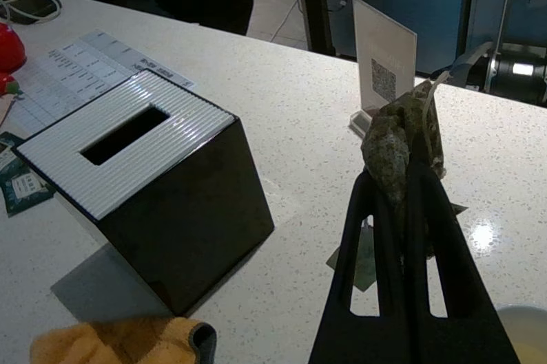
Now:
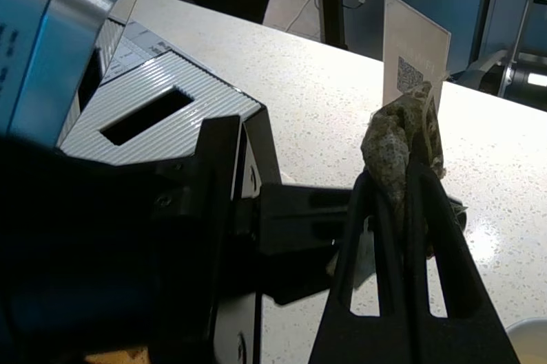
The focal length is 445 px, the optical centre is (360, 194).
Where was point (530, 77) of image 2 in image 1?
[515, 67]
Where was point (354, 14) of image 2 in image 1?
[337, 16]
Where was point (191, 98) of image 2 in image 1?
[167, 114]
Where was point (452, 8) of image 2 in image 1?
[435, 4]
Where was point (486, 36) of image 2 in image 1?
[471, 29]
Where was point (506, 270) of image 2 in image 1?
[487, 261]
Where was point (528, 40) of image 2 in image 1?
[512, 31]
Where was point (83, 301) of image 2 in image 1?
moved
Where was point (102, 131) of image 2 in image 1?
[82, 152]
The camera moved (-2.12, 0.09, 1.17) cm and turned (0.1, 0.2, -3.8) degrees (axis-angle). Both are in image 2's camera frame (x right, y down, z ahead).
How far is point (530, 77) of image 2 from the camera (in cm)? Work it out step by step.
Same point in image 1: (515, 67)
Lens distortion: small
Without the rotation = (515, 67) rotated by (-0.1, -0.2, 3.8) degrees = (521, 78)
Disparity in x = 521 − 530 = -9 px, too small to triangulate
Depth by eye ≈ 122.2 cm
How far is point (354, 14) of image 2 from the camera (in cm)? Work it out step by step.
Same point in image 1: (337, 16)
Lens distortion: small
Without the rotation = (337, 16) rotated by (-0.1, -0.2, 3.8) degrees = (347, 16)
Disparity in x = 347 − 354 = -7 px, too small to triangulate
Depth by eye ≈ 188.5 cm
